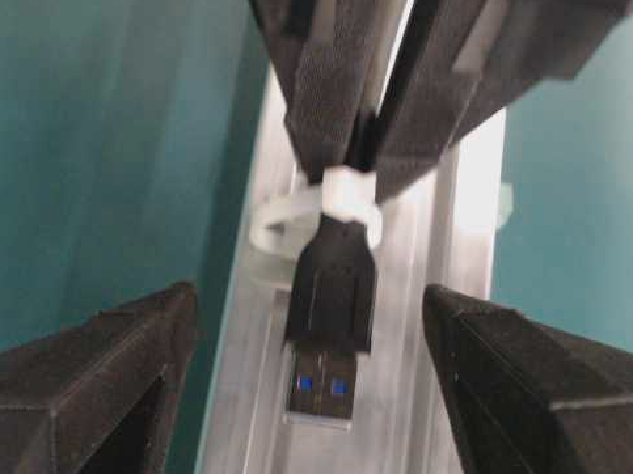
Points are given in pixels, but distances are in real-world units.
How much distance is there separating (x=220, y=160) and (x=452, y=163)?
0.062 meters

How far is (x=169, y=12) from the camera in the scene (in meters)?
0.241

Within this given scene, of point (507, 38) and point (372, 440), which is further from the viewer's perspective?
point (372, 440)

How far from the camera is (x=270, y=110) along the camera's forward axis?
8.43 inches

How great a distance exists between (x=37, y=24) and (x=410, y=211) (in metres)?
0.118

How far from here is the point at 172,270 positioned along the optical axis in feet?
0.702

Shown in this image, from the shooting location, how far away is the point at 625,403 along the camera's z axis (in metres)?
0.086

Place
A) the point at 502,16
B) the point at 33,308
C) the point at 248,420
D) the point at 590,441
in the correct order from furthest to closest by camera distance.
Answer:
1. the point at 33,308
2. the point at 248,420
3. the point at 502,16
4. the point at 590,441

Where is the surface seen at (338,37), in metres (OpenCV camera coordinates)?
(0.003, -0.031, 0.129)

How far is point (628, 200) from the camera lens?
0.754 feet

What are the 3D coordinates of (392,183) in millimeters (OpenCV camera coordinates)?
(14, -10, 157)

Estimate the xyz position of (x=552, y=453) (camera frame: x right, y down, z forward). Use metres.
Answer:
(0.025, 0.023, 0.087)

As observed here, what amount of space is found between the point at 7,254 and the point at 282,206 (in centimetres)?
8.5

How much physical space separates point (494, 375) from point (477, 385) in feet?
0.036

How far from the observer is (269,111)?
21.4 cm

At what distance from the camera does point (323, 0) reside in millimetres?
123

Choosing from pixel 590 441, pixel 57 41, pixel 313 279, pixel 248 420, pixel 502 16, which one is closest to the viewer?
pixel 590 441

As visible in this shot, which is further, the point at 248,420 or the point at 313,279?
the point at 248,420

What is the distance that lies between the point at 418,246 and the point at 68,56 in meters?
0.111

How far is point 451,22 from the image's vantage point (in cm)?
12.4

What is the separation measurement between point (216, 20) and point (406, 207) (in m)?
0.081

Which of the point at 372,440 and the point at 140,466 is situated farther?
the point at 372,440

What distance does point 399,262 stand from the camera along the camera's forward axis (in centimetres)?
20.4
